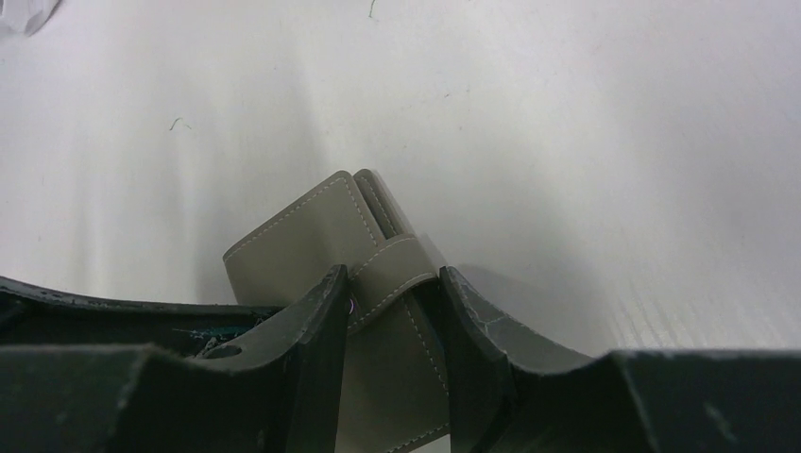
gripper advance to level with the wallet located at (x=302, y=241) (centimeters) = 2.3
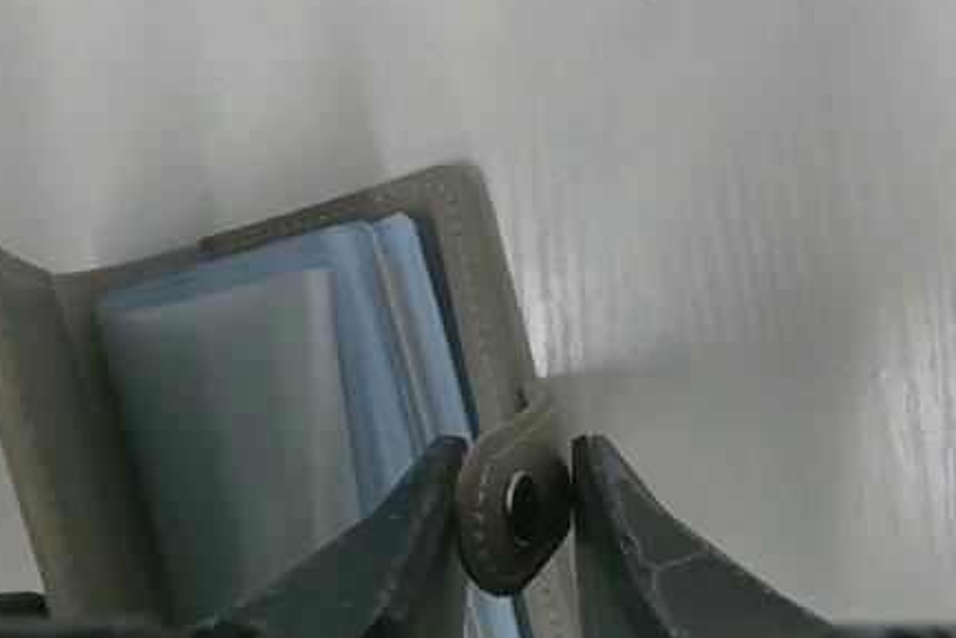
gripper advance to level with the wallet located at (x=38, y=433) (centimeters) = 0.9
